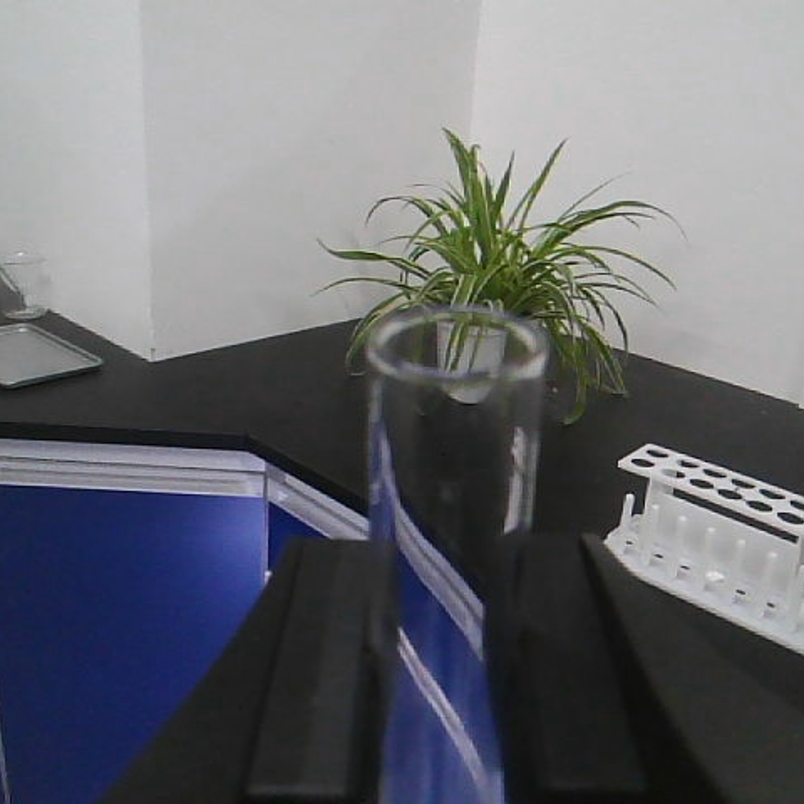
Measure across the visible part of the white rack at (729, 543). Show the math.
Physical span ~ 13.2 cm
Opposite edges: (705, 607), (755, 479)
Span in the image = sqrt((755 - 705)**2 + (607 - 479)**2) = 137 px
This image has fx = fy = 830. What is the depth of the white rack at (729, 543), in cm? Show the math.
Distance = focal length * physical span / span in the image = 830 * 13.2 / 137 = 80.0 cm
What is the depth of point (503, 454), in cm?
10.3
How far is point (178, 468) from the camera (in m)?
1.069
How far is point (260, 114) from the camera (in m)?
1.253
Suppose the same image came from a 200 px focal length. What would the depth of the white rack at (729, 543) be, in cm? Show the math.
Distance = focal length * physical span / span in the image = 200 * 13.2 / 137 = 19.3 cm
